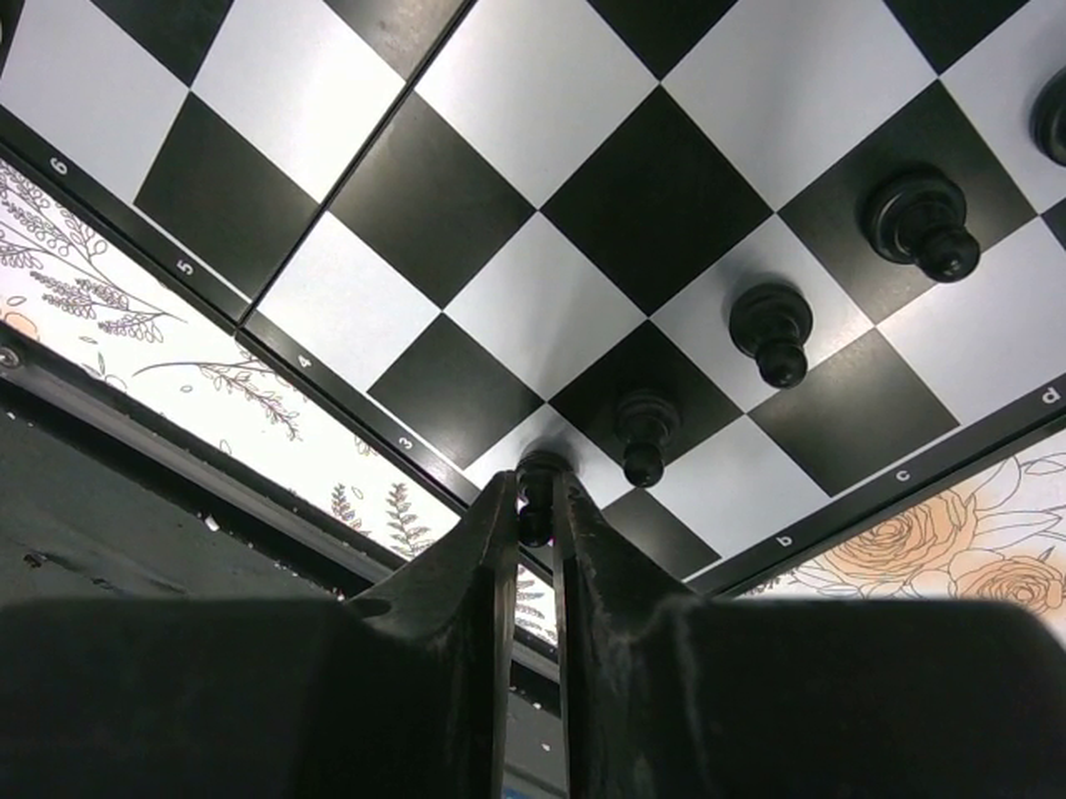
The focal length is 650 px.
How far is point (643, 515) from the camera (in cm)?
16.5
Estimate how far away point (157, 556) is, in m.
0.23
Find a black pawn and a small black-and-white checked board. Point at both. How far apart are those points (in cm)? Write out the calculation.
Black pawn: at (772, 320), depth ≈ 12.3 cm
Small black-and-white checked board: at (490, 215), depth ≈ 13.0 cm
Difference in the image plane ≈ 5.8 cm
Depth difference = 13.0 − 12.3 = 0.7 cm
Total distance = √(difference in the image plane² + depth difference²) = √(5.8² + 0.7²) = 5.8 cm
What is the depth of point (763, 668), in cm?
3.4
